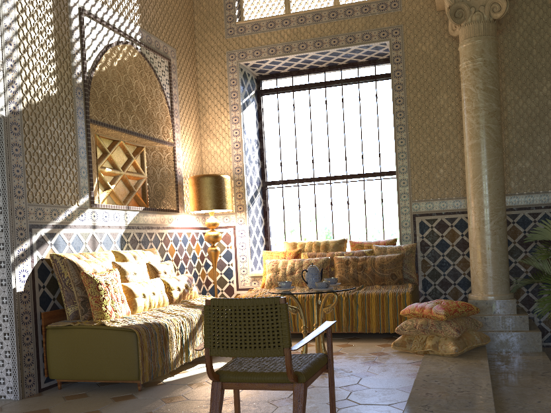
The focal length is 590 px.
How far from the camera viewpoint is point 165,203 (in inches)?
397

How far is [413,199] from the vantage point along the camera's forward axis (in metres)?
10.1

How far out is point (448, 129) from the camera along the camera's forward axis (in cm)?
991

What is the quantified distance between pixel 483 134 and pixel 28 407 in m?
7.12

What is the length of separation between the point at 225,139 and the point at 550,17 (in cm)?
592

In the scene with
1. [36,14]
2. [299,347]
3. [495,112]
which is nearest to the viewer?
[299,347]

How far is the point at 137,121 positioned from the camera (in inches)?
364

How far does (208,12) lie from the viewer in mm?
11415

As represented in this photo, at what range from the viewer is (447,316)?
24.3 ft

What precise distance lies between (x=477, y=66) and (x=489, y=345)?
4192 mm

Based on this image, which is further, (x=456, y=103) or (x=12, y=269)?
(x=456, y=103)

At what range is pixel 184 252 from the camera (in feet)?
34.1

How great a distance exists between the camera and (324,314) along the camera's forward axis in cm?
710

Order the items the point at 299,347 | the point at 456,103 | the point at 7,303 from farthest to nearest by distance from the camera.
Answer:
the point at 456,103
the point at 7,303
the point at 299,347

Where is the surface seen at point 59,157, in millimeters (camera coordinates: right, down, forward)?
(-2671, -599, 7443)

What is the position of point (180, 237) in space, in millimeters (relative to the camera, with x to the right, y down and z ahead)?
(-1650, 549, 10299)

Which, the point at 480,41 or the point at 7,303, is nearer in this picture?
the point at 7,303

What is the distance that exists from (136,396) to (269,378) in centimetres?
267

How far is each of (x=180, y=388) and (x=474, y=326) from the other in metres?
4.01

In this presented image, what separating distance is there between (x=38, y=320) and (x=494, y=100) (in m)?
7.05

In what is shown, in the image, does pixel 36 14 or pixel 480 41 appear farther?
pixel 480 41

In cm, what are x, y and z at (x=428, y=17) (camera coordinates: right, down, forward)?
(260, -321, 1011)

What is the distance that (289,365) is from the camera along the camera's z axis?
157 inches
